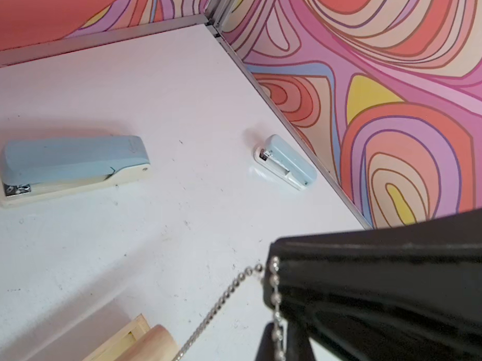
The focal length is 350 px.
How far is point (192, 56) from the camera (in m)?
0.620
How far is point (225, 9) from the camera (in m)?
0.720
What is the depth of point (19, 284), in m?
0.335
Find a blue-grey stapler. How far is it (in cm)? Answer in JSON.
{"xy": [44, 169], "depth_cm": 34.2}
